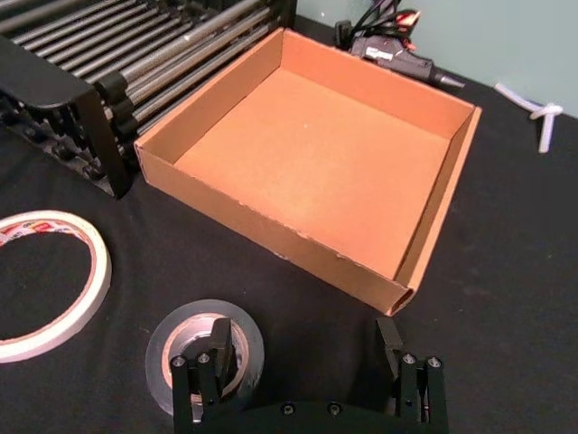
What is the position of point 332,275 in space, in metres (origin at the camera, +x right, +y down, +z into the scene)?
(0.026, 0.033, 0.225)

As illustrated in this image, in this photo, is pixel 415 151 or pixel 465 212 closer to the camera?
pixel 465 212

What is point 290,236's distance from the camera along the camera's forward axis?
0.218 metres

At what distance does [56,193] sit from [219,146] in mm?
124

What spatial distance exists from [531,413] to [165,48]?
31.7cm

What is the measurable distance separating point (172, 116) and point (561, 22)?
0.359 metres

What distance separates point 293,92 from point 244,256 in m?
0.188

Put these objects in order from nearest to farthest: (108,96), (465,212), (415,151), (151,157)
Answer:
1. (108,96)
2. (151,157)
3. (465,212)
4. (415,151)

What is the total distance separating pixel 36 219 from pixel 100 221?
0.120 feet

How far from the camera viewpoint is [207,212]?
0.250 meters

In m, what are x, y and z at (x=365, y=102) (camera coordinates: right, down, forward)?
(0.073, -0.118, 0.348)

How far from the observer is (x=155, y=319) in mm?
208

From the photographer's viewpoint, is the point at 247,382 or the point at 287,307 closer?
the point at 247,382

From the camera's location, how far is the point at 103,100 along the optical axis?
214mm

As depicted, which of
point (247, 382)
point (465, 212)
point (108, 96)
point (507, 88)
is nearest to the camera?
point (247, 382)

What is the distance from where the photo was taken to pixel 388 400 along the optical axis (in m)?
0.197

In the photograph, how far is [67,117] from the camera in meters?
0.222

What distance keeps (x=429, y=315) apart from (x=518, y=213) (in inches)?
5.21

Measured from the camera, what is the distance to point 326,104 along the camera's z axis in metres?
0.343

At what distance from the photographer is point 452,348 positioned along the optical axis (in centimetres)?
21.9

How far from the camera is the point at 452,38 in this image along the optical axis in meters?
0.378

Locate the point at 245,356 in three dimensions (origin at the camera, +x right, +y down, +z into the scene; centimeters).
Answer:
(-2.5, 7.1, 18.8)

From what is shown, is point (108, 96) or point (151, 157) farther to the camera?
point (151, 157)
